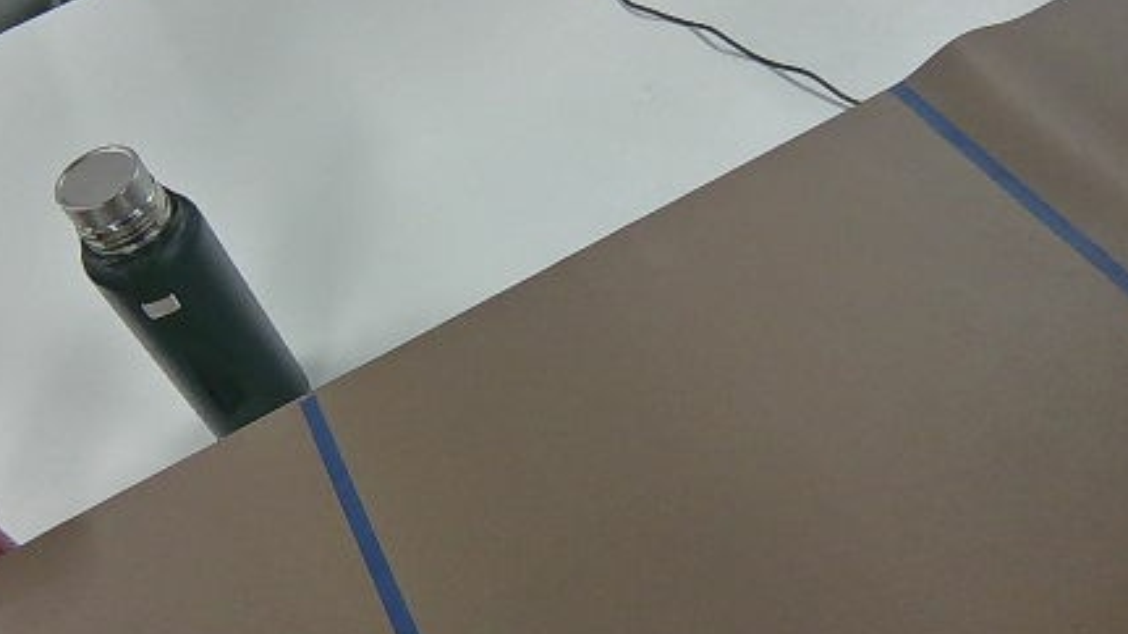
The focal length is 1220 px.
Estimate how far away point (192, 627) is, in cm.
60.7
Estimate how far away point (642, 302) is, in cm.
68.0
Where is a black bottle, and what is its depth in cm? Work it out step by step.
Pixel: (153, 252)
Edge pixels: (123, 320), (226, 254)
Size in the image = √((226 − 123)² + (320 − 254)²) = 122 px
Real size ≈ 6.7 cm
Distance = focal length × real size / size in the image = 1220 × 6.7 / 122 = 67.0 cm
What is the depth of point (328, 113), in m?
1.007
